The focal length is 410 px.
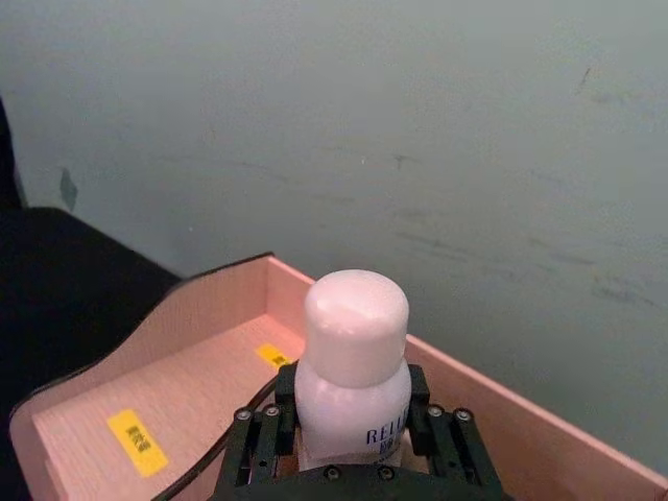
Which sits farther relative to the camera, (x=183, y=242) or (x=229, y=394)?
(x=183, y=242)

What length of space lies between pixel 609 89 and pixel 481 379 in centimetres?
17.6

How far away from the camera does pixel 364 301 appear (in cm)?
12.5

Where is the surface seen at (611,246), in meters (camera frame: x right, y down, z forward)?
(0.171, -0.002, 0.249)

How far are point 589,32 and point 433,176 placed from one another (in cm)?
12.3

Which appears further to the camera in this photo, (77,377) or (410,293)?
(410,293)

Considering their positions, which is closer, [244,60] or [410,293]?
[410,293]

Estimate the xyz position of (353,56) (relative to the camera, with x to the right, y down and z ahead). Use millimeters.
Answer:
(17, -148, 312)

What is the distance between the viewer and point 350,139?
1.105 feet

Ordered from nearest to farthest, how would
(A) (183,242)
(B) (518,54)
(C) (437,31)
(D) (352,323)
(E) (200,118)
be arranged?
(D) (352,323), (B) (518,54), (C) (437,31), (E) (200,118), (A) (183,242)

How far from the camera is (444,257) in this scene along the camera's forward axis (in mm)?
318

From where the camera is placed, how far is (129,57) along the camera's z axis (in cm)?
48.5

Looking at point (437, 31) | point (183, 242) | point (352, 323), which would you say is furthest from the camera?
point (183, 242)

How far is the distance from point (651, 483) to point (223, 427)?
0.691 ft

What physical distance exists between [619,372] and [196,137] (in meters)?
0.438

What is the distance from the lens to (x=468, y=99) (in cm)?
27.3

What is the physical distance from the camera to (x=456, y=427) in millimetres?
136

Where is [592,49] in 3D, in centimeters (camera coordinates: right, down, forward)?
(14.5, -11.2, 22.6)

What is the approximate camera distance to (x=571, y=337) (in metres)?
0.280

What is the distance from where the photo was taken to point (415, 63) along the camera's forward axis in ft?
0.938

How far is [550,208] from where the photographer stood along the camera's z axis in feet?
0.862

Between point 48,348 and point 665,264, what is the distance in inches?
20.29

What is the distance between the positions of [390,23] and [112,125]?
16.95 inches
